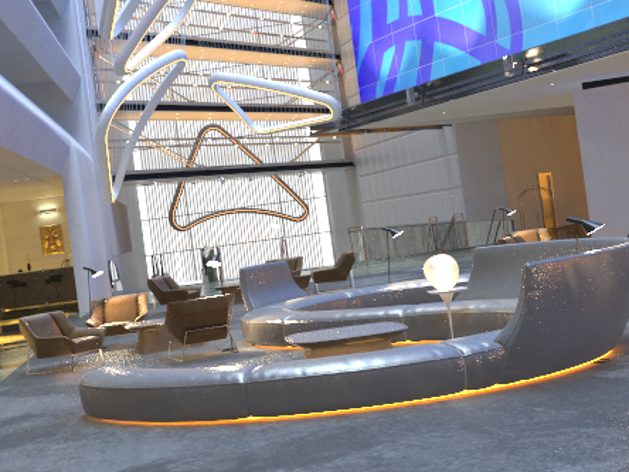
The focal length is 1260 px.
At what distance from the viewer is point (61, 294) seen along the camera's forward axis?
3765 cm

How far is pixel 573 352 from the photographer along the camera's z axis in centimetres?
1071

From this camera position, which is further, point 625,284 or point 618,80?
point 618,80

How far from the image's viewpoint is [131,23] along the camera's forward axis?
45327 millimetres

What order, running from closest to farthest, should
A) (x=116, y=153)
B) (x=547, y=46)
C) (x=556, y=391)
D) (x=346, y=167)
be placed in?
(x=556, y=391) → (x=547, y=46) → (x=116, y=153) → (x=346, y=167)

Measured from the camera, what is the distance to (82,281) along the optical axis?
30746 mm

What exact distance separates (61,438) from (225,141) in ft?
132

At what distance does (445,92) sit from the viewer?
1349 inches

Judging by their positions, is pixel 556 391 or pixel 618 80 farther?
pixel 618 80

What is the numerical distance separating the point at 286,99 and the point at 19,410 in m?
43.1

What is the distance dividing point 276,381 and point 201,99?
130ft

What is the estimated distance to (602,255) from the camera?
10855 mm

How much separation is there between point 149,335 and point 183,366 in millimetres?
2495

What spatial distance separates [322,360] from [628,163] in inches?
950

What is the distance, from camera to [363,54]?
40.5 meters

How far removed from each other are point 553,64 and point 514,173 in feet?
61.0

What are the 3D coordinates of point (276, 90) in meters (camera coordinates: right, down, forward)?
(-1.14, -4.40, 37.95)

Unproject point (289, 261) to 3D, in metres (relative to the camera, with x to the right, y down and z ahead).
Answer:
(-0.56, 0.57, 28.04)

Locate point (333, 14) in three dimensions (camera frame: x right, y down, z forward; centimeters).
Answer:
(87, -1047, 5987)

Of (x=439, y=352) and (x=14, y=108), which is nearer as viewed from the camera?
(x=439, y=352)

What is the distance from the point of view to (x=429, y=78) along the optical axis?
3679 cm

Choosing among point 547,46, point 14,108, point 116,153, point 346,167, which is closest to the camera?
point 14,108

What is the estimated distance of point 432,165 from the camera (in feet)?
161
